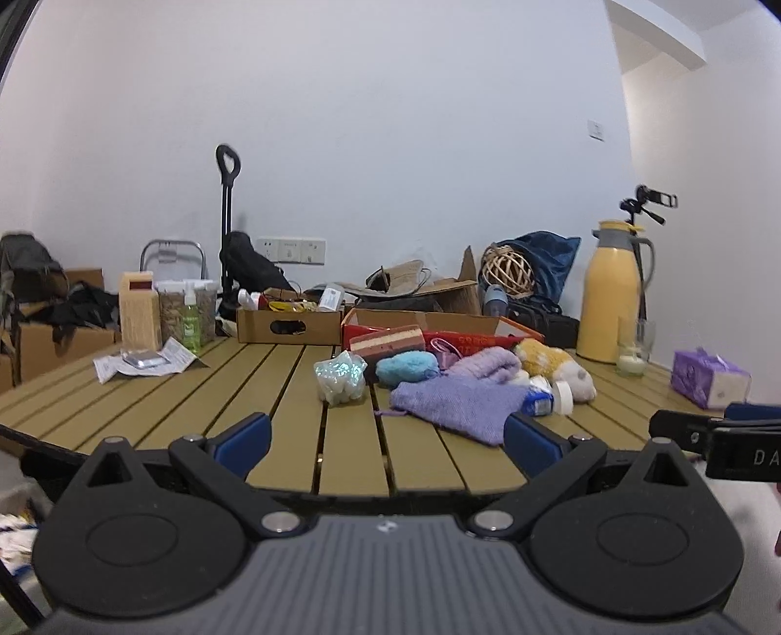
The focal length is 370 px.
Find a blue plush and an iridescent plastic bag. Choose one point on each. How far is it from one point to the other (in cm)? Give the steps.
Blue plush: pixel (410, 367), depth ≈ 45.2 cm
Iridescent plastic bag: pixel (340, 375), depth ≈ 40.9 cm
Gap in the image plane ≈ 8.2 cm
Depth gap = 45.2 - 40.9 = 4.3 cm
Total distance = √(gap in the image plane² + depth gap²) = √(8.2² + 4.3²) = 9.3 cm
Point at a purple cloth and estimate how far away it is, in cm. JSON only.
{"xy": [470, 406], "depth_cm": 36.7}
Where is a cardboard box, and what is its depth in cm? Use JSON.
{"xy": [470, 336], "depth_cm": 56.0}
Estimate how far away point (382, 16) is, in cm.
113.5
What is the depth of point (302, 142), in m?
1.214
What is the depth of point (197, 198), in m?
1.197
